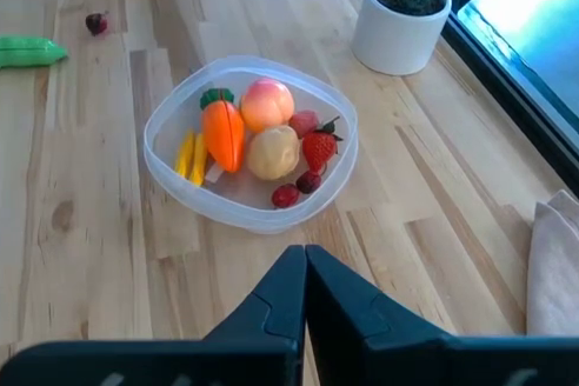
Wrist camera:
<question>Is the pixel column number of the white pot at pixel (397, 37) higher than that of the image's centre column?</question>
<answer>yes</answer>
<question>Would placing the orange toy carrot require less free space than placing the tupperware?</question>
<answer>yes</answer>
